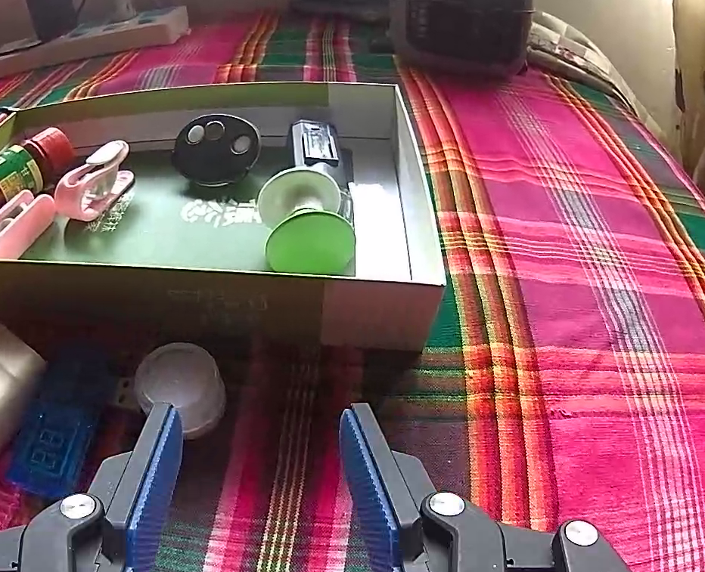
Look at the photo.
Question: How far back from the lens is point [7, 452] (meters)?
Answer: ~0.120 m

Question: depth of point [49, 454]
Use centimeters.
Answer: ~11.2 cm

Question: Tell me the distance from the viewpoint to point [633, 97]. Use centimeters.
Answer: ~45.2 cm

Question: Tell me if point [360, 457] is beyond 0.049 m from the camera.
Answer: Yes

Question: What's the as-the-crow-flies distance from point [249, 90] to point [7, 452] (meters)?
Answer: ~0.212 m

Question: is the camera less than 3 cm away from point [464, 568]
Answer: No

